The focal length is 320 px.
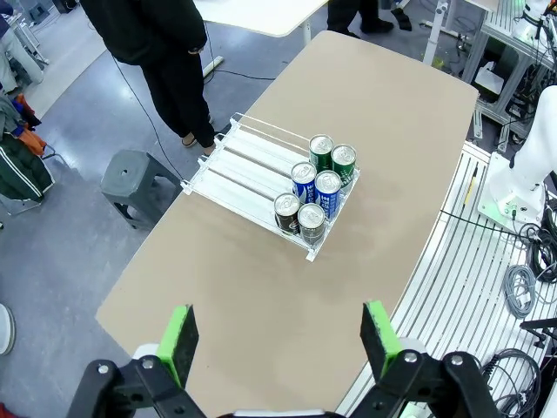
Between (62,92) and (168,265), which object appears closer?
(168,265)

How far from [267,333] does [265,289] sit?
98 millimetres

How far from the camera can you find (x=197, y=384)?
23.49 inches

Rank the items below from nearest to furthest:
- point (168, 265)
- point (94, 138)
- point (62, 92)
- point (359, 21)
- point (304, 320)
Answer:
1. point (304, 320)
2. point (168, 265)
3. point (94, 138)
4. point (359, 21)
5. point (62, 92)

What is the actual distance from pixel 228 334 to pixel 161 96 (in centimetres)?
135.2

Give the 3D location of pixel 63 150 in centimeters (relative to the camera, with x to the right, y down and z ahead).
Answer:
(-183.5, -51.2, 218.1)

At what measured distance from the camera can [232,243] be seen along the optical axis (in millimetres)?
723

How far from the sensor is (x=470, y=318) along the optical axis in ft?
2.29

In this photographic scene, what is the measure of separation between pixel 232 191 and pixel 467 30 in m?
2.86

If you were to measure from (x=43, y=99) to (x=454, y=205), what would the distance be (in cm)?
377.7

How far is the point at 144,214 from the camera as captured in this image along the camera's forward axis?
1.53 meters

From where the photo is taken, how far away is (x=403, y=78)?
2.876 feet

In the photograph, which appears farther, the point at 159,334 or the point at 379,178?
the point at 379,178

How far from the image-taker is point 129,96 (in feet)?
7.57

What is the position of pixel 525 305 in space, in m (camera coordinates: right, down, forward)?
(0.701, 0.271, 0.668)

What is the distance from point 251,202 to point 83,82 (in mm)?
2928

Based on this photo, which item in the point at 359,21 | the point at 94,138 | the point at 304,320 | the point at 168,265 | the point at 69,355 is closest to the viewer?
the point at 304,320

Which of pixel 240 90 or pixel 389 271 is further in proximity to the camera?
pixel 240 90

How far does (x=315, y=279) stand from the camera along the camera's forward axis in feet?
2.19

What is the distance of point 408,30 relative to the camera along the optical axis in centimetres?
222.8

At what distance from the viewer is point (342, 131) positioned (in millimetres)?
814

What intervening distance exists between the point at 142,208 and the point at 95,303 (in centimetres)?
71.7

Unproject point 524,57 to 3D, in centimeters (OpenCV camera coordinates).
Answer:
(133.5, -83.8, 117.7)
